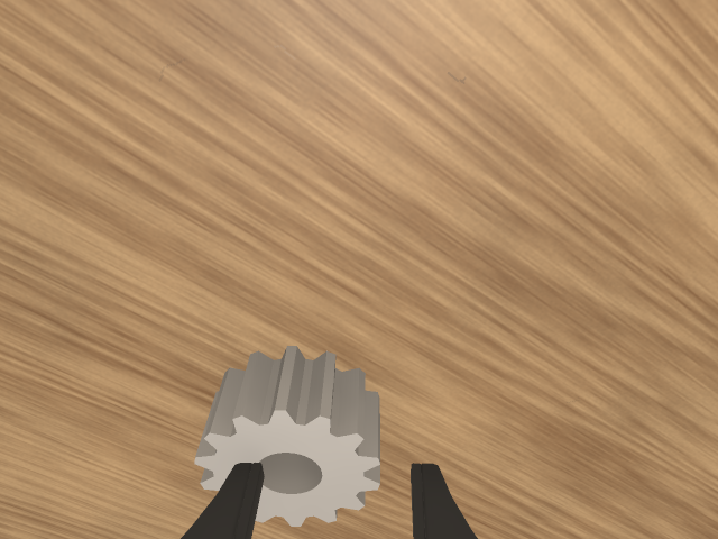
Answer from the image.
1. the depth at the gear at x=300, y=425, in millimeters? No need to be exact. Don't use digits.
One hundred seven millimetres.
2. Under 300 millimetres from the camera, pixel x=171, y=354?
Yes.
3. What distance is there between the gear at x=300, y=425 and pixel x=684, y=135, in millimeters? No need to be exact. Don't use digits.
Eighty-five millimetres.
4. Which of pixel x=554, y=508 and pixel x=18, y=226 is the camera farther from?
Pixel x=554, y=508.
